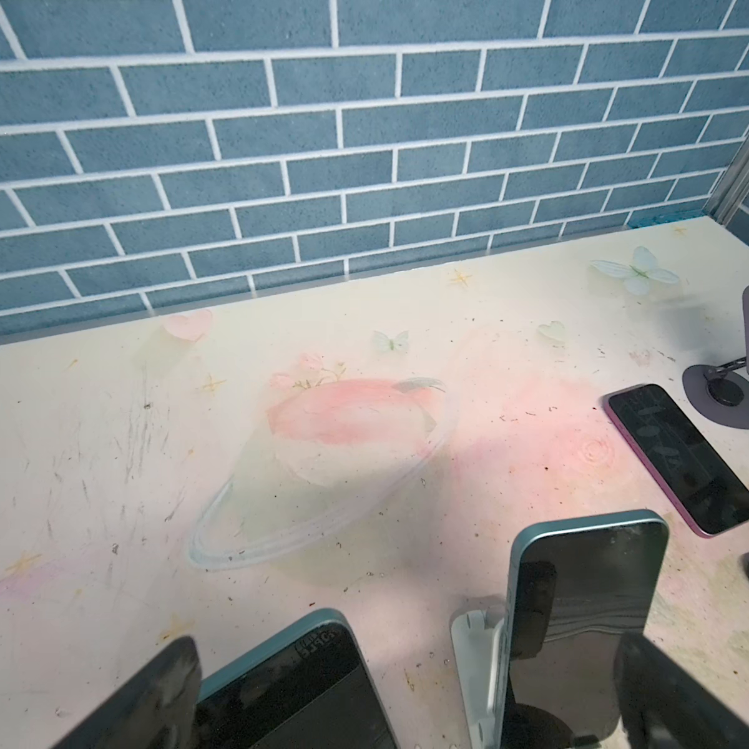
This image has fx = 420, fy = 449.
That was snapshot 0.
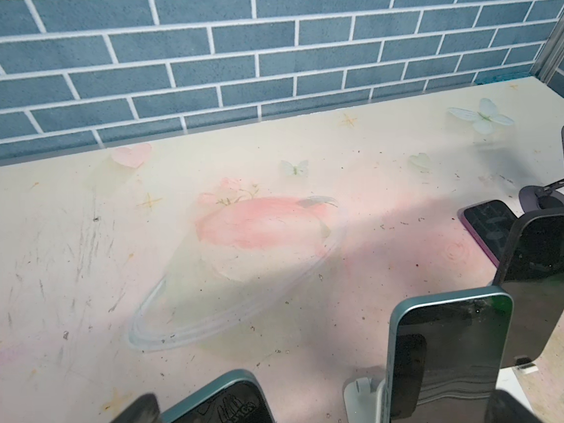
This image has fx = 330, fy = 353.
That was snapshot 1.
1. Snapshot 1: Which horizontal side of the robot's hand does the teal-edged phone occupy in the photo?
right
